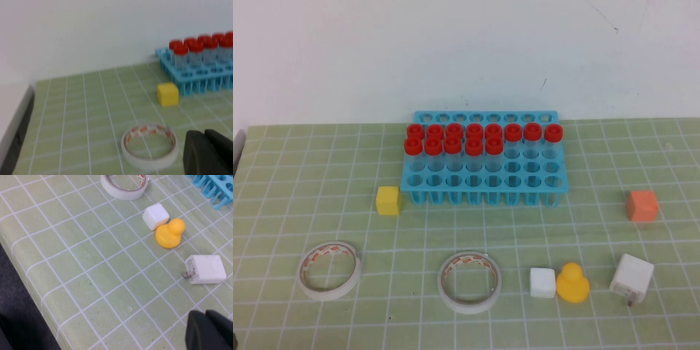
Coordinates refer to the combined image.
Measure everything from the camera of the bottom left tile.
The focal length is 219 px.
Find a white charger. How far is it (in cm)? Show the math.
Position in the image: (205, 269)
Edge pixels: (205, 255), (205, 283)
Size in the image = 283 − 255 = 28 px
True size ≈ 5.0 cm
Depth = focal length × true size / size in the image = 219 × 5.0 / 28 = 39.1 cm
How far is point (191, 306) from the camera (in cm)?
37.0
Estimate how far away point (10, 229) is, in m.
0.36
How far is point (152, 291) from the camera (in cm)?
36.6
